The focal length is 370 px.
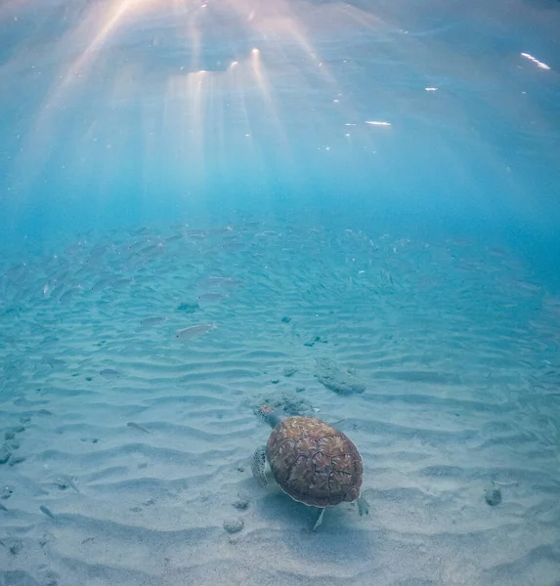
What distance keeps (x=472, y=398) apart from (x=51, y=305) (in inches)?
482

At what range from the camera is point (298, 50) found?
1755cm

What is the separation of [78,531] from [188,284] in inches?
365

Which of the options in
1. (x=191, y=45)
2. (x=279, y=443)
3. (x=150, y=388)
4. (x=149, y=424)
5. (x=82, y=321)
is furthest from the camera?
(x=191, y=45)

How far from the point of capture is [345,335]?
384 inches

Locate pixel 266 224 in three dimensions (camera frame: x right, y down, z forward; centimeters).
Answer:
(-84, -421, 2250)

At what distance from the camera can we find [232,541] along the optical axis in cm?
414

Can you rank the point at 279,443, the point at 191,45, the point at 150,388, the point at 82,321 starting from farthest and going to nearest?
the point at 191,45
the point at 82,321
the point at 150,388
the point at 279,443

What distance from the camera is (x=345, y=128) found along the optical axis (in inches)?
1598

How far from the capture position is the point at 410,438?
5930mm

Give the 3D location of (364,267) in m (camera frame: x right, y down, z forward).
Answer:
(3.64, -1.12, 15.95)

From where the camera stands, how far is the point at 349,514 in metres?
4.43

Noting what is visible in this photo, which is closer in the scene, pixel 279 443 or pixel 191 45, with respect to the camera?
pixel 279 443

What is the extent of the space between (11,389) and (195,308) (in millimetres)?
4918

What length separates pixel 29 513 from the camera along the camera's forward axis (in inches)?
183

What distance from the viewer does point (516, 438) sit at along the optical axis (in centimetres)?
626

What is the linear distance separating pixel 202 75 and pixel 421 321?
68.1 ft

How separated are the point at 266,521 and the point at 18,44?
20785 millimetres

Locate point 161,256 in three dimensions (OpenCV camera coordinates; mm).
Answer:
(-4877, -1512, 15195)

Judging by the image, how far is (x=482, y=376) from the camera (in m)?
8.12

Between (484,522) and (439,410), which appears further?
(439,410)

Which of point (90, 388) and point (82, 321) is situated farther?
point (82, 321)

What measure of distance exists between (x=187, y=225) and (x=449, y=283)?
16.0 metres
